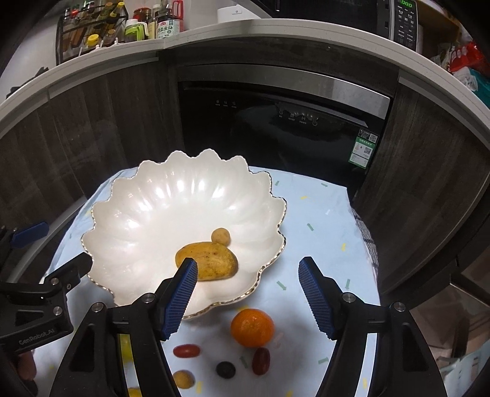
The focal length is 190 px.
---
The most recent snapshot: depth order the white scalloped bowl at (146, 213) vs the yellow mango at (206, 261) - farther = white scalloped bowl
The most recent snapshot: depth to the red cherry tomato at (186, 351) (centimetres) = 15.2
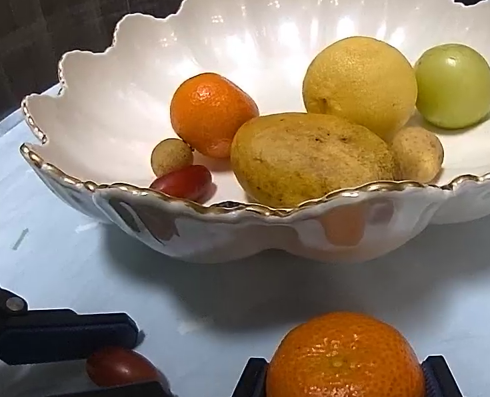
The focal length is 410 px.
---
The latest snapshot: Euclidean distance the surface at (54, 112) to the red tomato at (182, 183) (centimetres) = 8.5
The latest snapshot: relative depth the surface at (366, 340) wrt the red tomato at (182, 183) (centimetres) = -8.9
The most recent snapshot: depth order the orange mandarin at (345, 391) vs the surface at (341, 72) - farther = surface at (341, 72)
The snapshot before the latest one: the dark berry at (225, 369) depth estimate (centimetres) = 14.3
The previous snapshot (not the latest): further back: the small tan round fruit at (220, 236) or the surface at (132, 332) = small tan round fruit at (220, 236)
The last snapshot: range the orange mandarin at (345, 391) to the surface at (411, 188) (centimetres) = 5.0
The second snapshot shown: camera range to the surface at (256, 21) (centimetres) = 29.9
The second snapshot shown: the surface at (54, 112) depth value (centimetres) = 19.7
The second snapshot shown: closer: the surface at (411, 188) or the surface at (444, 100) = surface at (411, 188)
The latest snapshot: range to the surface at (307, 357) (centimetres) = 9.8
